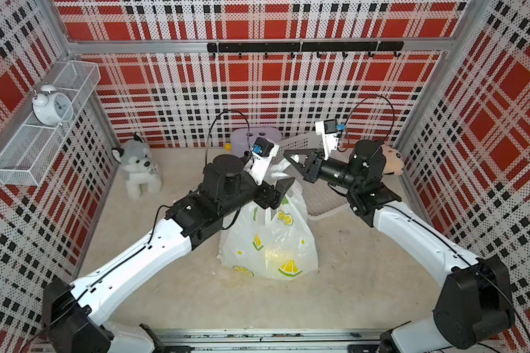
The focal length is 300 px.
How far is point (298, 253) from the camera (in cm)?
83.2
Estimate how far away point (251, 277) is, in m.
0.857
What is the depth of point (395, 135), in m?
1.226
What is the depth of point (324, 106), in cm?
114.1
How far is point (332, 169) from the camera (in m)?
0.677
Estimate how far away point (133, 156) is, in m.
0.955
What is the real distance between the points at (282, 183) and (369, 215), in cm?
19.1
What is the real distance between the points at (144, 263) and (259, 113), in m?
0.841
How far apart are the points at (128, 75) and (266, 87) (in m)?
0.479
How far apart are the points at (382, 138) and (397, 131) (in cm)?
6.2
